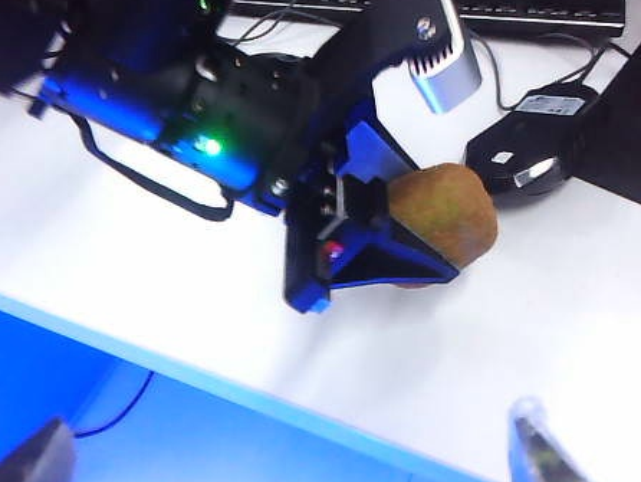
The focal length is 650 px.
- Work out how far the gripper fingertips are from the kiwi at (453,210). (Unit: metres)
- about 0.240 metres
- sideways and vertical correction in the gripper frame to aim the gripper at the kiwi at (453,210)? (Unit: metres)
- 0.056 metres right / 0.106 metres down
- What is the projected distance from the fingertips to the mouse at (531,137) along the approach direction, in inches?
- about 12.1 inches
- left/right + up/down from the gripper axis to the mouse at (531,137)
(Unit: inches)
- 4.6 inches right / 4.6 inches down
